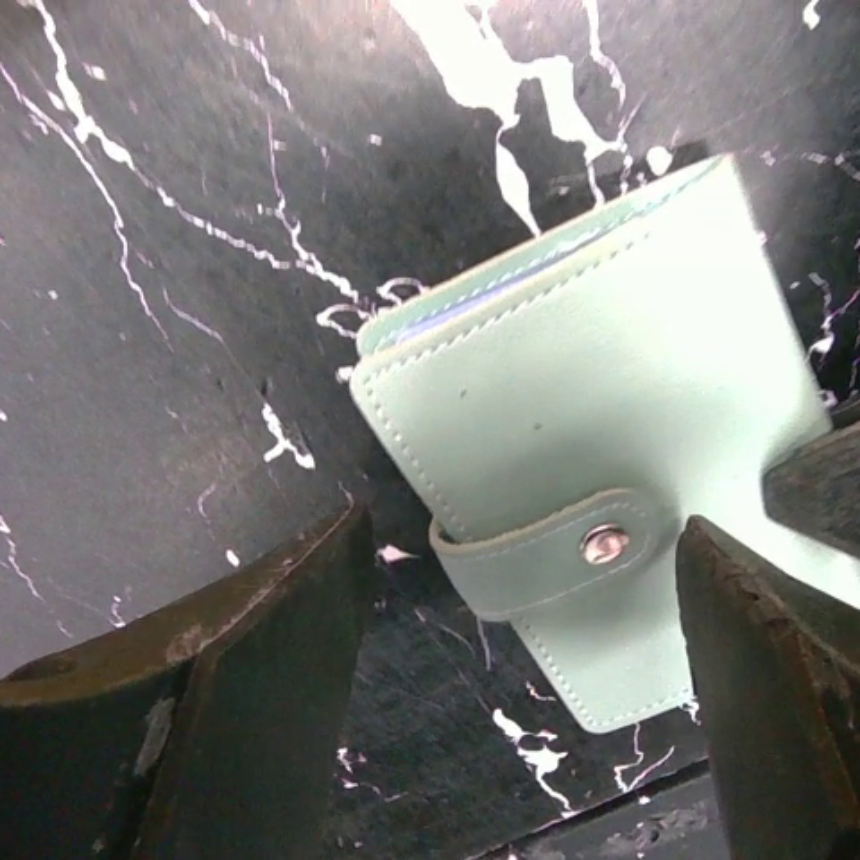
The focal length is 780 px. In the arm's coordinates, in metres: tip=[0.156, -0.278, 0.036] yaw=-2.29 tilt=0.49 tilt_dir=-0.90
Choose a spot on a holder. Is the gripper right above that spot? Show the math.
Holder: at (590, 412)
Going straight down, the gripper lands at: (518, 529)
Gap right in the picture ≈ 0.014 m
Gap up in the picture ≈ 0.023 m
Picture right, in the arm's axes = (cos(yaw), sin(yaw)) = (cos(-2.29), sin(-2.29)) = (-0.659, -0.752)
Picture up, in the arm's axes = (-sin(yaw), cos(yaw)) = (0.752, -0.659)
Move = gap right · picture right + gap up · picture up = 0.014 · (-0.659, -0.752) + 0.023 · (0.752, -0.659) = (0.008, -0.026) m
Target = tip + move = (0.156, -0.278) + (0.008, -0.026) = (0.164, -0.304) m
Length of the move = √(0.008² + (-0.026)²) = 0.027 m
Lined up (within 0.02 m)? 0.027 ≥ 0.02, so no
